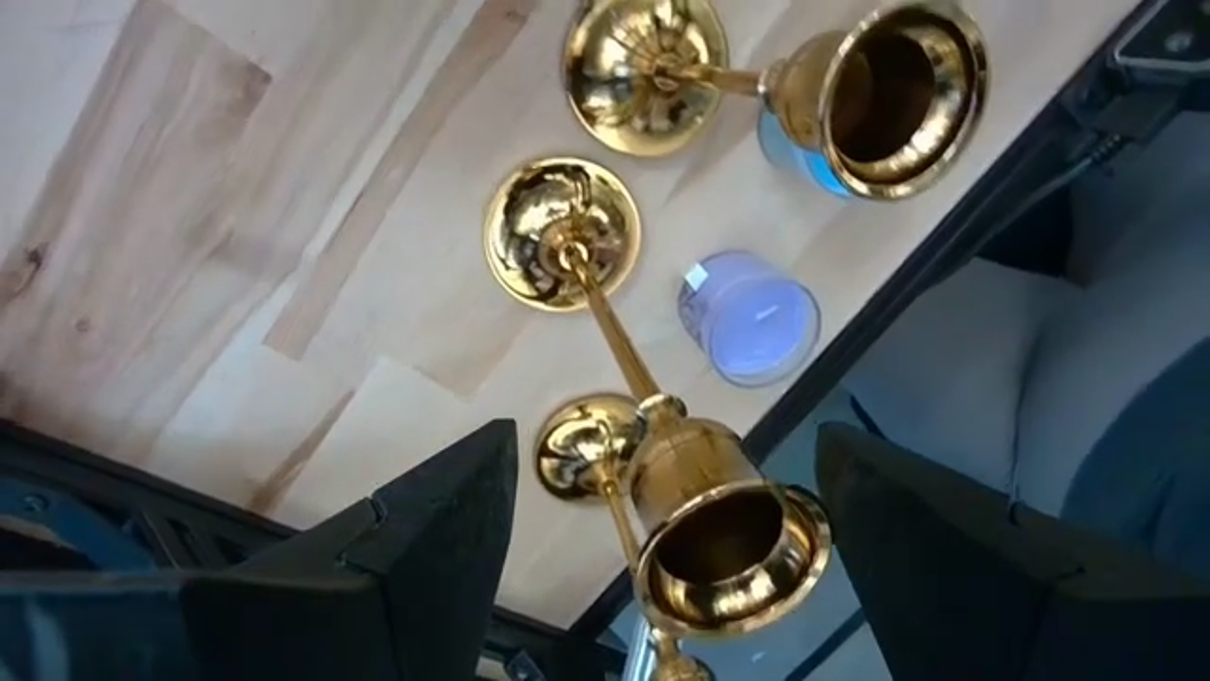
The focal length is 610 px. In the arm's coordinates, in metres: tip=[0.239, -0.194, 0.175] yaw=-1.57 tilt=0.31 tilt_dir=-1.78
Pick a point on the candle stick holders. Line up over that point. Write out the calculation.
Candle stick holders: at (566, 239)
Going straight down, the gripper lands at: (665, 452)
Gap right in the picture ≈ 0.021 m (measured parallel to the ground, though from here the point appears left of the landing spot)
Gap up in the picture ≈ -0.001 m
Picture right, in the arm's axes = (cos(yaw), sin(yaw)) = (cos(-1.57), sin(-1.57)) = (0.001, -1.000)
Picture up, in the arm's axes = (-sin(yaw), cos(yaw)) = (1.000, 0.001)
Move = gap right × picture right + gap up × picture up = 0.021 × (0.001, -1.000) + (-0.001) × (1.000, 0.001) = (-0.001, -0.021) m
Target = tip + move = (0.239, -0.194) + (-0.001, -0.021) = (0.238, -0.215) m
Length of the move = √((-0.001)² + (-0.021)²) = 0.021 m
Lined up before moving (within 0.02 m)? 0.021 ≥ 0.02, so no
